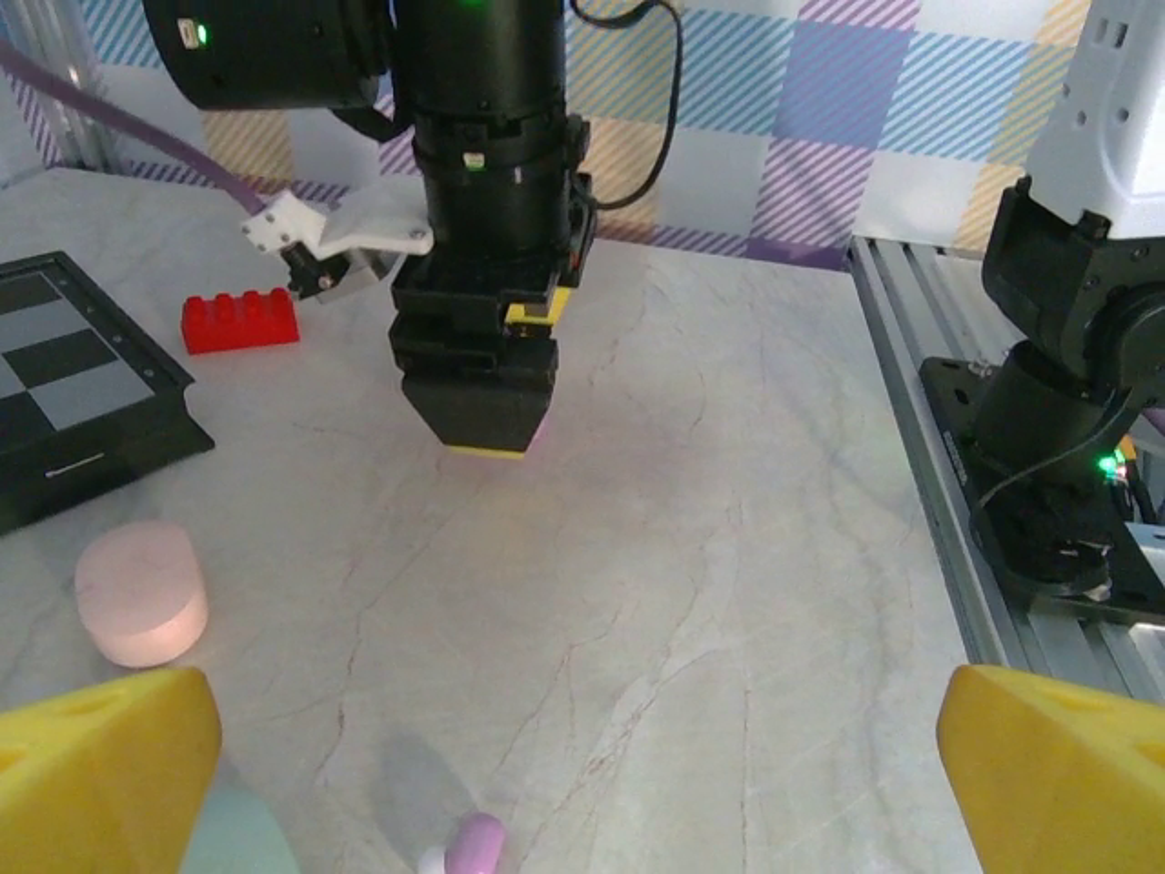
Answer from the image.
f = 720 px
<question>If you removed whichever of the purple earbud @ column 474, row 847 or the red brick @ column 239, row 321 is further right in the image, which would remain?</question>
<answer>the red brick</answer>
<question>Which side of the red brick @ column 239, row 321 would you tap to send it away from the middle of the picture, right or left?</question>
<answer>right</answer>
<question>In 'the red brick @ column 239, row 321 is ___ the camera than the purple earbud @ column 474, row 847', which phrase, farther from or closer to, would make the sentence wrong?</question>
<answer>closer to</answer>
